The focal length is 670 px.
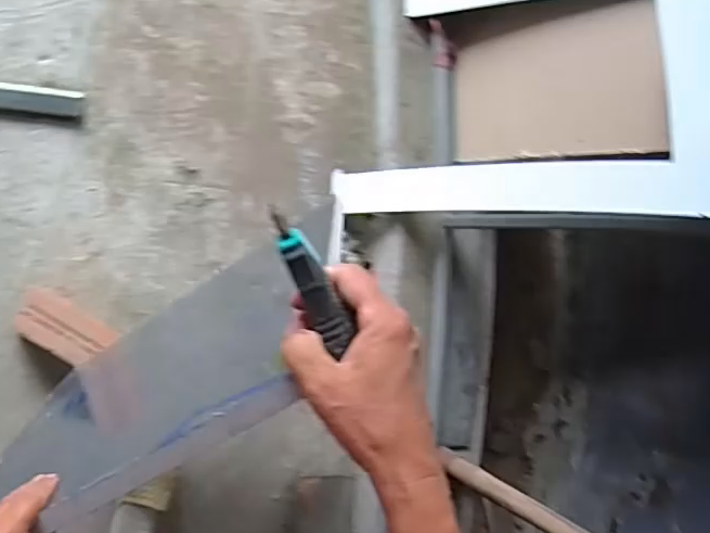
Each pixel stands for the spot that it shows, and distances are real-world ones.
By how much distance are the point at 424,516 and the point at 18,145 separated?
90.2 centimetres

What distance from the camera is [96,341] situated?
96.5 centimetres

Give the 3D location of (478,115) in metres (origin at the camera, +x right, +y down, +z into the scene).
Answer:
(0.215, -0.255, 1.107)

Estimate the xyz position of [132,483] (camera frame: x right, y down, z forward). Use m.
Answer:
(-0.138, 0.136, 0.390)

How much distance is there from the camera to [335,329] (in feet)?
1.23

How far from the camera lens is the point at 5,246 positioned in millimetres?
965

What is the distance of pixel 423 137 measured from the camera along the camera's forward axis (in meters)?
1.13

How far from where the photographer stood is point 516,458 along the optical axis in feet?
4.78

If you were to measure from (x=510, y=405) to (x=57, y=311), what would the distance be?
1023mm

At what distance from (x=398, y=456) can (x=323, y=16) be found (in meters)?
1.02

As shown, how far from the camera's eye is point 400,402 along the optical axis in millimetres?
348

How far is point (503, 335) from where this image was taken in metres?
1.56

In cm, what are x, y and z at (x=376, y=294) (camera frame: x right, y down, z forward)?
(1.2, 1.5, 37.5)

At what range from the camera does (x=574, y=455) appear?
4.497ft

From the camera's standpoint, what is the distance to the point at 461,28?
3.638 feet
